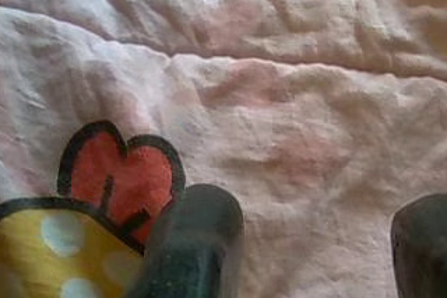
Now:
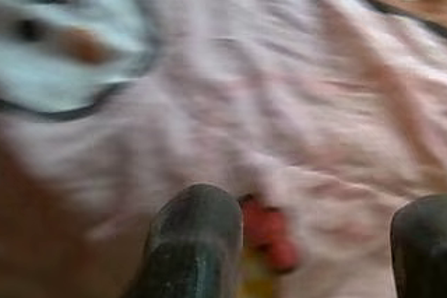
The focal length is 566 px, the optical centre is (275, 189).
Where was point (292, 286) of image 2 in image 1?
hidden
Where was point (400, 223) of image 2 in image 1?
on the gripper
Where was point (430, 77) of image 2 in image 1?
out of view
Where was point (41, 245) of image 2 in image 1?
out of view
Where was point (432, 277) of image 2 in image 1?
on the gripper
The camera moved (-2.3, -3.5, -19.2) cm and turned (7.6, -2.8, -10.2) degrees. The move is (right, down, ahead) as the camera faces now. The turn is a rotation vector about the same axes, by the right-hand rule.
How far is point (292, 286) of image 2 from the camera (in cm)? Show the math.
Match in image 1: hidden, so can't triangulate
Depth ~ 36.9 cm
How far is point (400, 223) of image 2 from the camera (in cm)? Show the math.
Match in image 1: it moves with the camera, so can't triangulate
Depth ~ 9.8 cm
